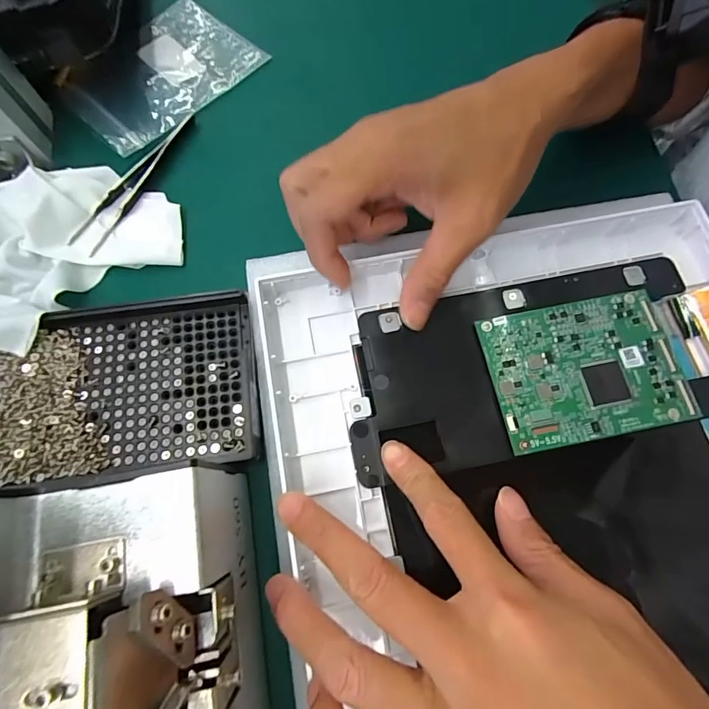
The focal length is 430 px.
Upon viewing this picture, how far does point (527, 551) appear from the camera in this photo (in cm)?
18.0

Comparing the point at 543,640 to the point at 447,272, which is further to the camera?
the point at 447,272

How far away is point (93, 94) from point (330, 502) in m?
0.31

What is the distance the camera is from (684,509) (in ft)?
0.99

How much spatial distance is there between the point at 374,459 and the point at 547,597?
90 millimetres

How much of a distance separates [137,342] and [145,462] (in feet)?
0.21

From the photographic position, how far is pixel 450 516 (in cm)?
17.5

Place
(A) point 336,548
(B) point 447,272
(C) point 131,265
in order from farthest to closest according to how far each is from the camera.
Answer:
(C) point 131,265 → (B) point 447,272 → (A) point 336,548

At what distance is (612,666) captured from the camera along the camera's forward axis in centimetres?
13.3

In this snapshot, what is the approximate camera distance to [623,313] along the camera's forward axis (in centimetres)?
22.6

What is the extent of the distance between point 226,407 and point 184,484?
0.08 metres

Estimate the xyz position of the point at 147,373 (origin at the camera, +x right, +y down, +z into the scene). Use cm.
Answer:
(-10.8, 0.9, 22.4)

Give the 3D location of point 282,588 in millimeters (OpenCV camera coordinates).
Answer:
(-30, 96, 180)

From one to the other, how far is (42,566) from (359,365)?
0.485 ft

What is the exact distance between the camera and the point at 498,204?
197 millimetres

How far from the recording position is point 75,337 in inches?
8.98

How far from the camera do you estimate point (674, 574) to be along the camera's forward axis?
1.104ft

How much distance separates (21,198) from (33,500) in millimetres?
195

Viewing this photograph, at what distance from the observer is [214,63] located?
30.8 centimetres

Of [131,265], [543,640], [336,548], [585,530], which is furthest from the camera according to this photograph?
[585,530]

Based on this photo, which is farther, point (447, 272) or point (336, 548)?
point (447, 272)

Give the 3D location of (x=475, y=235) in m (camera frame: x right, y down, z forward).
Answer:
(0.057, -0.057, 0.202)

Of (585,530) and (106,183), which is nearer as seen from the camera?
(106,183)
